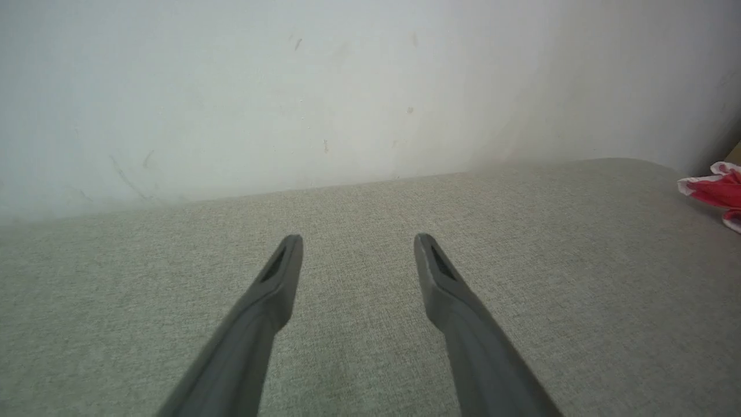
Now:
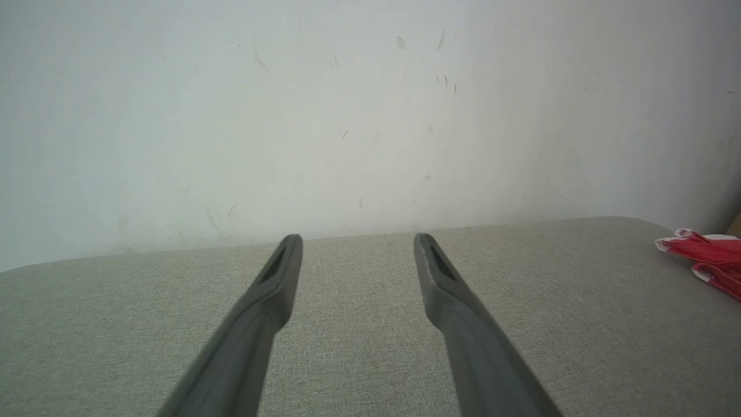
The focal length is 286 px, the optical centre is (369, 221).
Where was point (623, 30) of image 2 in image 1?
out of view
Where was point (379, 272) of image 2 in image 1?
[354, 235]
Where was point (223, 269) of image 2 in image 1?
[117, 242]
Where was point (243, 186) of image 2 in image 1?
[158, 125]
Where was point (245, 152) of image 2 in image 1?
[152, 72]
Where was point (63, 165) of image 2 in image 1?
out of view
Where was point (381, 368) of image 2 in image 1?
[367, 400]
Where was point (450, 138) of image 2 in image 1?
[439, 55]
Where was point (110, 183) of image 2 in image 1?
out of view
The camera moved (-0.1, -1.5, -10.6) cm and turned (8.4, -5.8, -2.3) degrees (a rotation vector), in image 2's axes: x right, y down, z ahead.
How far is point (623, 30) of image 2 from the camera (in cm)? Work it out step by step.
Same point in image 1: out of view, so can't triangulate
Depth ≈ 45.3 cm
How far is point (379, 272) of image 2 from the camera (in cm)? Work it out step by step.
Same point in image 1: (354, 235)
Lens distortion: small
Corrected for the turn = (354, 235) rotated by (-8.4, 5.8, 2.3) degrees = (382, 278)
Parallax in y = 278 - 272 = 6 px, too small to triangulate
Depth ≈ 33.0 cm
